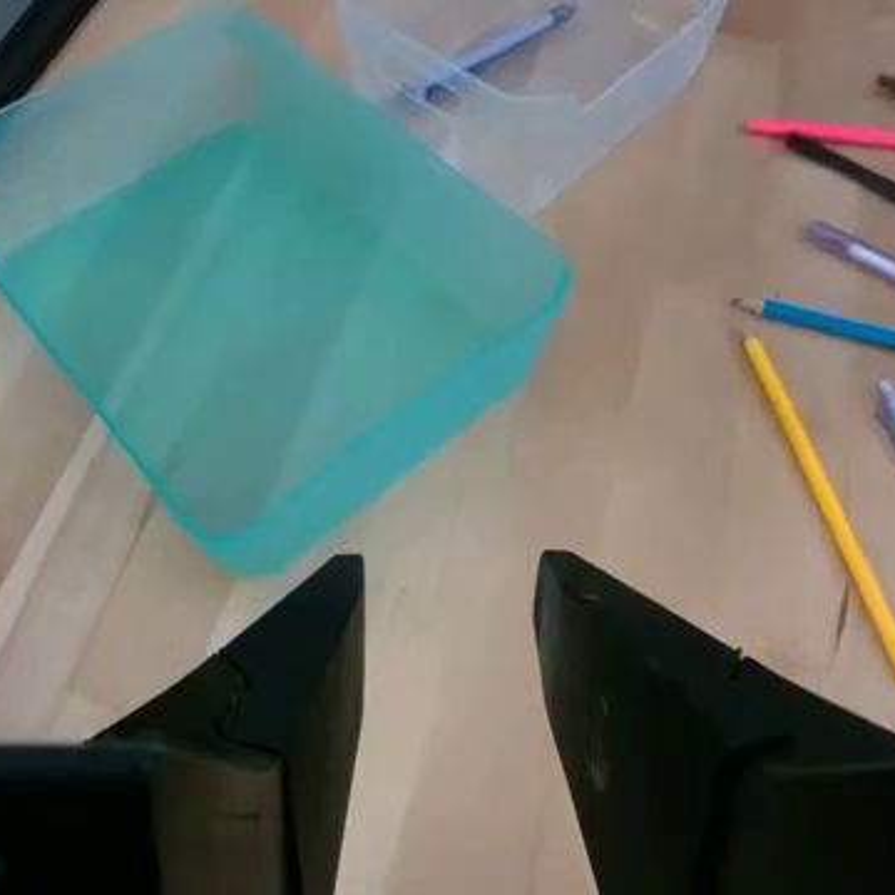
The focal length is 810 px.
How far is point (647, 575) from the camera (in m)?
0.331
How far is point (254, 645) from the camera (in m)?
0.077
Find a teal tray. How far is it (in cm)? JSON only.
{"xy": [244, 326], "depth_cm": 39.7}
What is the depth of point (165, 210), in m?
0.434
